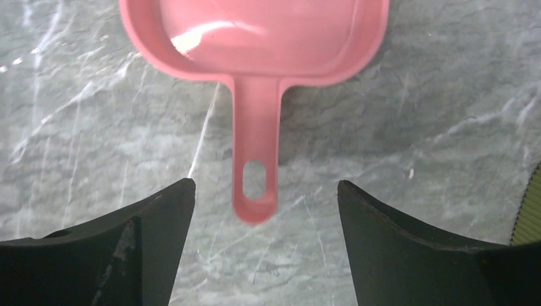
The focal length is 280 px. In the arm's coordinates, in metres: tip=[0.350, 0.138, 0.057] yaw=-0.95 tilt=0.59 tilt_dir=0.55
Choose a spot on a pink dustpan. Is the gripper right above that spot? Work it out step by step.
Pink dustpan: at (265, 46)
Where the gripper would land: (264, 180)
Gap right in the picture ~ 0.002 m
Gap up in the picture ~ 0.075 m
Picture right, in the arm's axes = (cos(yaw), sin(yaw)) = (cos(-0.95), sin(-0.95)) = (0.582, -0.813)
Picture up, in the arm's axes = (-sin(yaw), cos(yaw)) = (0.813, 0.582)
Move = gap right * picture right + gap up * picture up = 0.002 * (0.582, -0.813) + 0.075 * (0.813, 0.582) = (0.062, 0.042) m
New position = tip + move = (0.350, 0.138) + (0.062, 0.042) = (0.412, 0.180) m
Length of the move = sqrt(0.062**2 + 0.042**2) = 0.075 m
Lined up (within 0.02 m)? 0.075 >= 0.02, so no
